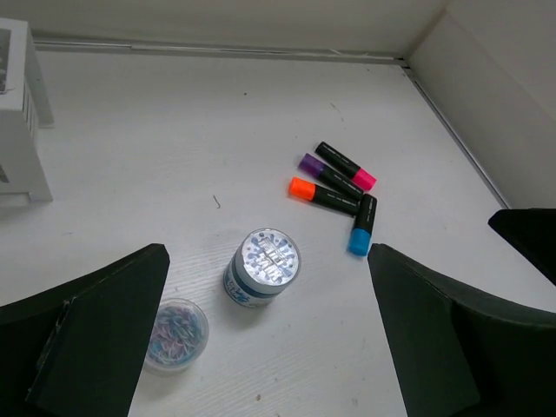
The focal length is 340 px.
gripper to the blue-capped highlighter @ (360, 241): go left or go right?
right
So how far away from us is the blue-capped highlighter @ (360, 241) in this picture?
0.454 meters
